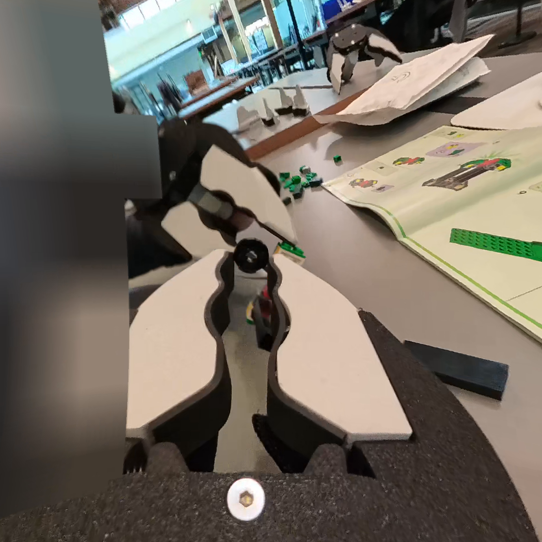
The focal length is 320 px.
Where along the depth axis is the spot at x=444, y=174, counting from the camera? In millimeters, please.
311

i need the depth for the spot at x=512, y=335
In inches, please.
7.1

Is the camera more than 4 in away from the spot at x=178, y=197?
yes

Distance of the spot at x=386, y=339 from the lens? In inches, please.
3.4

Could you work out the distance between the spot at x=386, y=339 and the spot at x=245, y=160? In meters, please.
0.156

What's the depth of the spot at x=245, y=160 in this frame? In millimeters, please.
205

